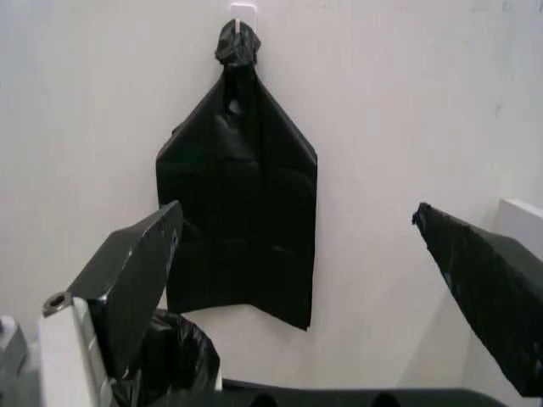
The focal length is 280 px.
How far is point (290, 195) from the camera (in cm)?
49.0
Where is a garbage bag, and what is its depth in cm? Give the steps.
Position in the image: (238, 164)
Endpoints: (156, 170), (317, 176)
Size in pixels = √((317 - 156)² + (176 - 170)²) = 161 px
Physical size ≈ 28.9 cm
Depth = focal length · physical size / size in pixels = 280 · 28.9 / 161 = 50.3 cm
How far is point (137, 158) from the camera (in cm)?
55.7
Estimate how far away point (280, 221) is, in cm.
50.9
